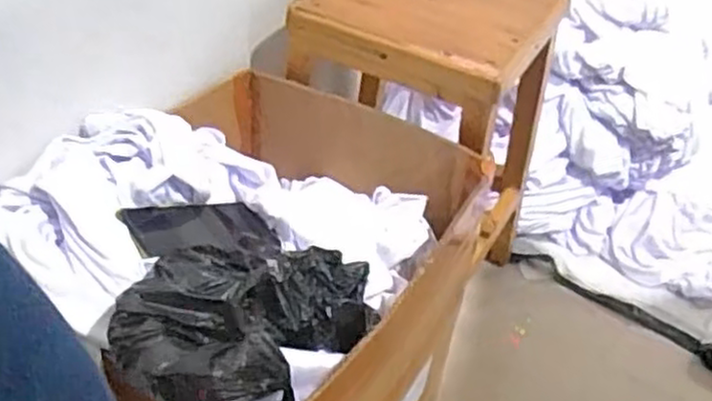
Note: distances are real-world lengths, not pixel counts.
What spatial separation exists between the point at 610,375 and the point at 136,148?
0.938 meters

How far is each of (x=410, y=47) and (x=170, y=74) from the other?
0.282 meters

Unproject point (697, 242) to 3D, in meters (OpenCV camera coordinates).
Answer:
(0.639, 0.083, 1.368)

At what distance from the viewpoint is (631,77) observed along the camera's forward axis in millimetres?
1337

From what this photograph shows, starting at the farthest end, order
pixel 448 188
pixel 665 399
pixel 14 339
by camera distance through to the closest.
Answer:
1. pixel 665 399
2. pixel 448 188
3. pixel 14 339

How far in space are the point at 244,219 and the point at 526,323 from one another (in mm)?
742

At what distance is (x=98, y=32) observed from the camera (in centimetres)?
71.5

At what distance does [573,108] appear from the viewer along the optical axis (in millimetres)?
1360

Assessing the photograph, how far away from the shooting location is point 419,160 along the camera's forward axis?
2.939 ft

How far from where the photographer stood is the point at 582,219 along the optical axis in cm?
137.8

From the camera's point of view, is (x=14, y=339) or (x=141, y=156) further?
(x=141, y=156)

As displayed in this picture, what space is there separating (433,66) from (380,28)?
0.087m

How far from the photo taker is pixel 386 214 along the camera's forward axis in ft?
2.774

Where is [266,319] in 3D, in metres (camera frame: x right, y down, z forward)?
(-0.073, 0.098, 0.583)

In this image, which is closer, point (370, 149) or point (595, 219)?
point (370, 149)

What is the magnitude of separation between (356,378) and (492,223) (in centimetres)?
52.1

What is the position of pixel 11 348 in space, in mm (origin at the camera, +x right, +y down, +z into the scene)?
(-102, 44, 210)

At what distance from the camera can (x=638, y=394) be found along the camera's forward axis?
1251 mm

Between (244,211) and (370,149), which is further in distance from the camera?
(370,149)

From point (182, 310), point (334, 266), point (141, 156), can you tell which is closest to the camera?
point (182, 310)

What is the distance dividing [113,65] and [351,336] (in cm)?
37.8

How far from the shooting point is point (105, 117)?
75.3cm

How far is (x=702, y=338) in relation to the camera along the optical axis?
1.204 m
